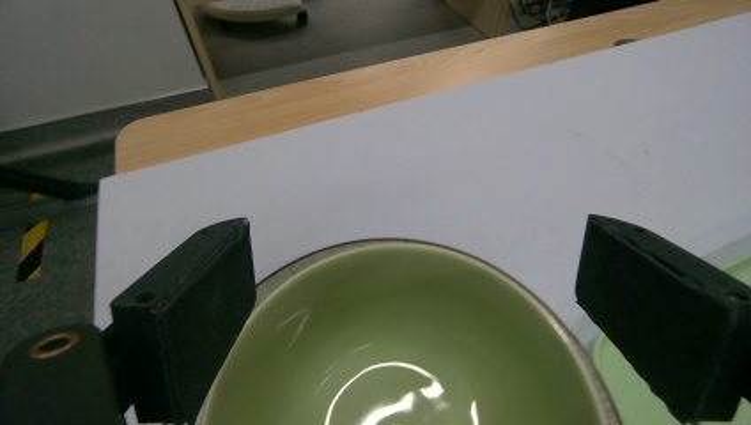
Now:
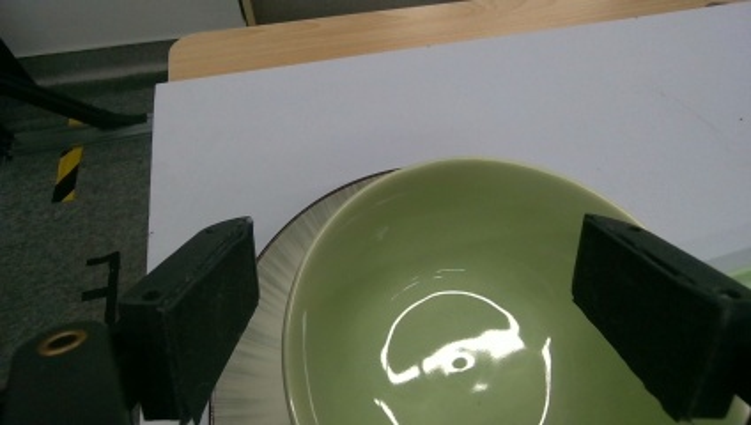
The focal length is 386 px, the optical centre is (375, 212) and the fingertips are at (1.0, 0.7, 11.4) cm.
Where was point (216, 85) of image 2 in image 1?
[160, 174]
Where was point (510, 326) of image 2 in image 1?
[439, 391]
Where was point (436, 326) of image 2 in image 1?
[371, 397]
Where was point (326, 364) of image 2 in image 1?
out of view
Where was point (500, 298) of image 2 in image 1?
[428, 363]
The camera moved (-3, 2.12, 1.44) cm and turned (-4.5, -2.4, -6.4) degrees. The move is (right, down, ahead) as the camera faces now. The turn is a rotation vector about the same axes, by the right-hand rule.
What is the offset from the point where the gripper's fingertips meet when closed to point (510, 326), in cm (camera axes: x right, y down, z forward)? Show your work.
Match in image 1: (439, 391)
Lens distortion: small
Without the rotation = (439, 391) rotated by (4.5, 2.4, 6.4) degrees = (435, 363)
Parallax in x = 435 - 510 = -75 px
Pixels from centre = 435 - 375 = 60 px
Depth = (focal length × move right - pixels from centre × move ahead) / parallax = (386 × (-3) - 60 × 1.44) / (-75) = (-1158 - 86.4) / (-75) = -1244.4 / (-75) = 16.6 cm
Right of the camera = (x - centre x) × depth / focal length = (510 - 375) × 16.6 / 386 = 5.8 cm
Down from the camera = (y - centre y) × depth / focal length = (326 - 212) × 16.6 / 386 = 4.9 cm
Offset = (right, down, depth) - fingertips = (5.8, 4.9, 16.6) - (1.0, 0.7, 11.4) = (4.8, 4.2, 5.2) cm
Between the fingers? no
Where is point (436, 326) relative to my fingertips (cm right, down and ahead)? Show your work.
Match in image 1: (371, 397)
Lens distortion: small
Without the rotation = (371, 397) rotated by (4.5, 2.4, 6.4) degrees = (369, 360)
Parallax in x = 369 - 436 = -67 px
Pixels from centre = 369 - 375 = -6 px
Depth = (focal length × move right - pixels from centre × move ahead) / parallax = (386 × (-3) - (-6) × 1.44) / (-67) = (-1158 - (-8.64)) / (-67) = -1149.36 / (-67) = 17.2 cm
Right of the camera = (x - centre x) × depth / focal length = (436 - 375) × 17.2 / 386 = 2.7 cm
Down from the camera = (y - centre y) × depth / focal length = (326 - 212) × 17.2 / 386 = 5.1 cm
Offset = (right, down, depth) - fingertips = (2.7, 5.1, 17.2) - (1.0, 0.7, 11.4) = (1.7, 4.4, 5.8) cm
Between the fingers? no
